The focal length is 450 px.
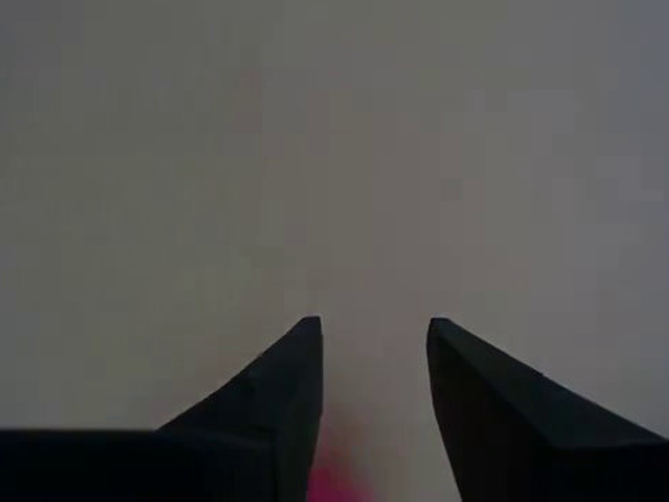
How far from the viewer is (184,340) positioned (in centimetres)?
20.0

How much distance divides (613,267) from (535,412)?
0.660ft

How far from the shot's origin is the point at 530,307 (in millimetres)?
226

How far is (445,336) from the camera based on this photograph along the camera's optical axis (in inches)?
3.60

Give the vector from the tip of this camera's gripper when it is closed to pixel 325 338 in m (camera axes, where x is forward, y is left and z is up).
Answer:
(0.102, 0.014, -0.022)

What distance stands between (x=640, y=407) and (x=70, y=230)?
307mm

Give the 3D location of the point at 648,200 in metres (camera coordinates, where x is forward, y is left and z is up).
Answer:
(0.220, -0.154, 0.025)

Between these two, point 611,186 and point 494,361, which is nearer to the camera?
point 494,361

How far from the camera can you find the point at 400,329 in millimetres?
217

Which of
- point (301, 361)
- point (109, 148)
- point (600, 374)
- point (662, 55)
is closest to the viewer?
point (301, 361)

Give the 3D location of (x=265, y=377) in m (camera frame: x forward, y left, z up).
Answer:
(0.071, 0.011, -0.020)

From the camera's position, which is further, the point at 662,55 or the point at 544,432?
the point at 662,55

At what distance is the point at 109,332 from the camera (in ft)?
0.634

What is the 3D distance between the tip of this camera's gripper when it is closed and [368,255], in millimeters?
96

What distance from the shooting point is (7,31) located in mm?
158

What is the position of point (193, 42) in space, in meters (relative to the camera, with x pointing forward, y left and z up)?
(0.169, 0.053, 0.078)

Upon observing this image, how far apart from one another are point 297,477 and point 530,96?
0.186 meters

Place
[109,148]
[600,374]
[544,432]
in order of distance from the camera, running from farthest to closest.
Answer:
1. [600,374]
2. [109,148]
3. [544,432]

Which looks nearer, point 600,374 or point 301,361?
point 301,361

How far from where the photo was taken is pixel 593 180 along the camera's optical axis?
212 millimetres

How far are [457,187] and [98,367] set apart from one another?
0.177 meters

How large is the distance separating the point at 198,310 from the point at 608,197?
0.198m

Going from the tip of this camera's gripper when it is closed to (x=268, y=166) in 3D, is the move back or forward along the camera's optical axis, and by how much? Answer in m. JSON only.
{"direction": "forward", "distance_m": 0.077}

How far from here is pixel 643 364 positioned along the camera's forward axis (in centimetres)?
24.8

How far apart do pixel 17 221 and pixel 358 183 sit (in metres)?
0.137

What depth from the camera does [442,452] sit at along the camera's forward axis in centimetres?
24.2

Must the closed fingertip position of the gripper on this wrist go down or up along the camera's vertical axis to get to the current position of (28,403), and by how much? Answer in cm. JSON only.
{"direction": "down", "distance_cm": 4.8}
